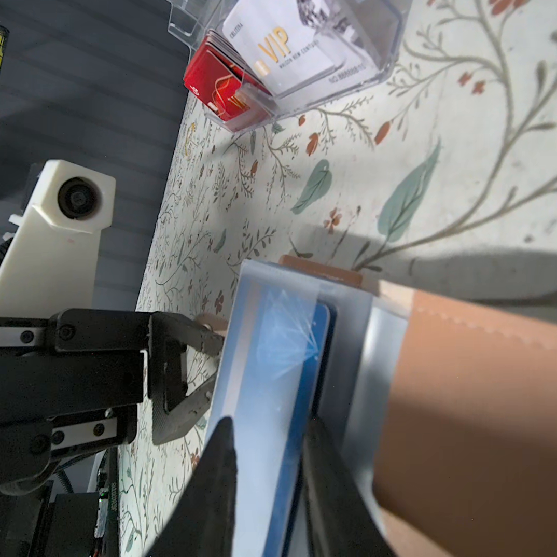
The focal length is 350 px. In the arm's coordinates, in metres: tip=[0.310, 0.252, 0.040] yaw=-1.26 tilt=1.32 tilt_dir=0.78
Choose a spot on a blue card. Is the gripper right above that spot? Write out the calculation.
Blue card: pixel (277, 366)
Spot straight below the gripper: (287, 438)
Offset right in the image ≈ -0.003 m
Offset up in the image ≈ 0.019 m
Image right, in the arm's axes = (cos(yaw), sin(yaw)) = (cos(-1.26), sin(-1.26)) = (0.306, -0.952)
Image up, in the arm's axes = (-sin(yaw), cos(yaw)) = (0.952, 0.306)
Move = offset right * image right + offset up * image up = -0.003 * (0.306, -0.952) + 0.019 * (0.952, 0.306) = (0.017, 0.009) m
Target = tip + move = (0.310, 0.252) + (0.017, 0.009) = (0.327, 0.261) m
Distance to move = sqrt(0.017^2 + 0.009^2) = 0.019 m
Lined up (within 0.02 m)? 0.019 < 0.02, so yes
